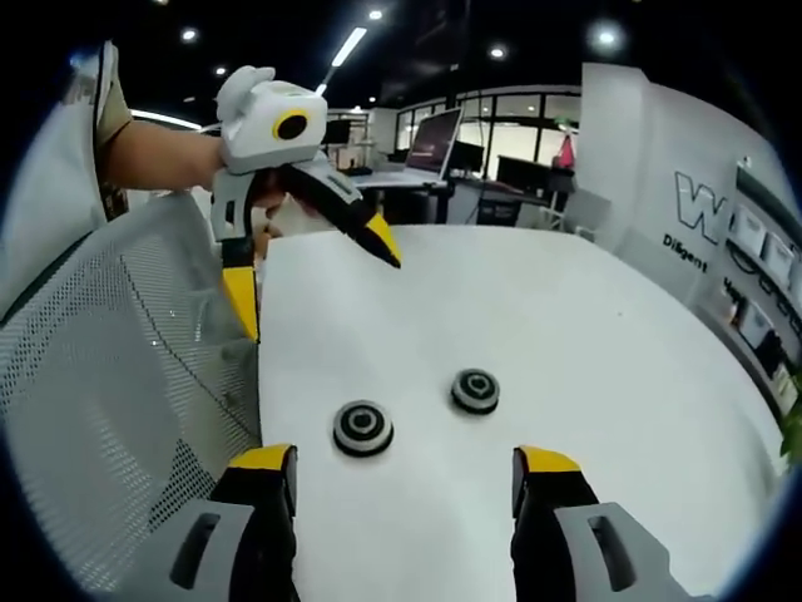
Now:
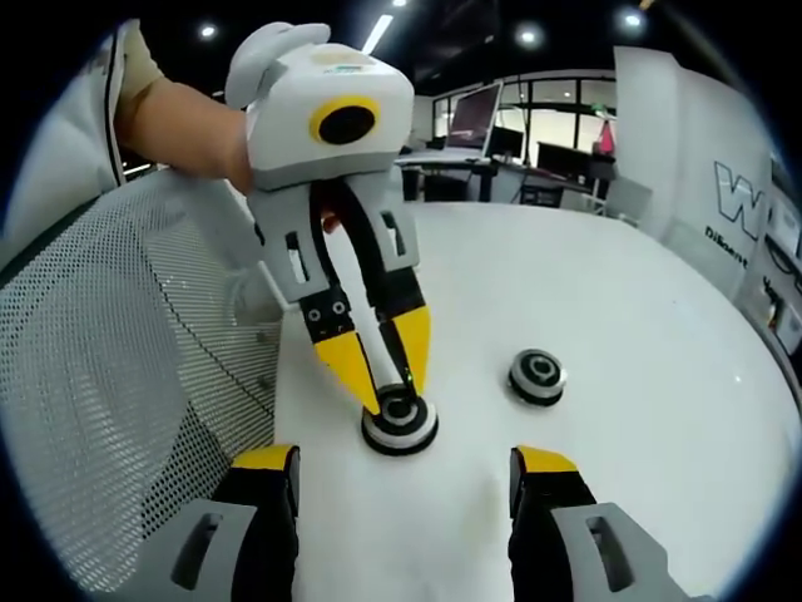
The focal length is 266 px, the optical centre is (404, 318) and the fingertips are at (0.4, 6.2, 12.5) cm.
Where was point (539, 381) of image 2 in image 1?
[476, 395]
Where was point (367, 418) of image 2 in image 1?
[337, 425]
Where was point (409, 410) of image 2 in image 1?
[369, 420]
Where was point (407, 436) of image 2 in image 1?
[369, 441]
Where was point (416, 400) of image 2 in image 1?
[375, 411]
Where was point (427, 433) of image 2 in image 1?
[385, 438]
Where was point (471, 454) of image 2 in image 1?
[423, 456]
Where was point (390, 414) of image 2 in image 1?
[355, 423]
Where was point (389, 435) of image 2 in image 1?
[355, 441]
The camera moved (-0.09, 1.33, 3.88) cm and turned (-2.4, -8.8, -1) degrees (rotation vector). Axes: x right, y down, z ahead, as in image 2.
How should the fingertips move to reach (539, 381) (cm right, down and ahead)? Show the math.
In image 1: (476, 395)
Lens distortion: too large to triangulate
Estimated depth ~ 15.8 cm
Right of the camera ~ 9.1 cm
Down from the camera ~ 4.2 cm
Offset = (right, down, depth) - fingertips = (9.1, 4.2, 15.8) - (0.4, 6.2, 12.5) = (8.7, -2.0, 3.3) cm
Would closing now pinch that exact spot? no
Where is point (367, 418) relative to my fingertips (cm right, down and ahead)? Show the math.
In image 1: (337, 425)
Lens distortion: too large to triangulate
Estimated depth ~ 14.0 cm
Right of the camera ~ -2.0 cm
Down from the camera ~ 5.5 cm
Offset = (right, down, depth) - fingertips = (-2.0, 5.5, 14.0) - (0.4, 6.2, 12.5) = (-2.4, -0.7, 1.5) cm
Would closing now pinch that exact spot? maybe
